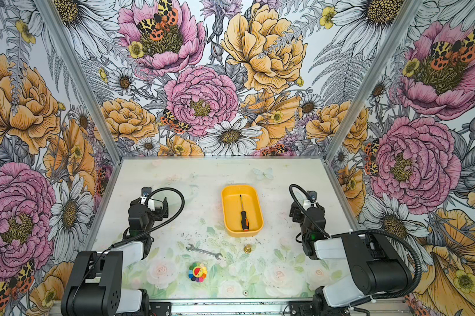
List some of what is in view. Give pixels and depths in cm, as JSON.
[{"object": "orange black handled screwdriver", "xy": [245, 224], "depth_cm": 94.5}, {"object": "rainbow flower toy", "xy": [197, 270], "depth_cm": 83.4}, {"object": "silver metal wrench", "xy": [192, 248], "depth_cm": 90.4}, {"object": "yellow plastic bin", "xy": [251, 201], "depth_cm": 105.6}]
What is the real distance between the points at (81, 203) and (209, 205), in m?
0.553
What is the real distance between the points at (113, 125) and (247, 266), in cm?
91.6
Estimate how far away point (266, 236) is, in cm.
94.7
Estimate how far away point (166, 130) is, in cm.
114.8
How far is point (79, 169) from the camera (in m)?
0.932
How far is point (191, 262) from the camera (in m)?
0.872
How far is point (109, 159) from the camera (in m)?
1.216
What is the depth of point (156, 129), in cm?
113.5
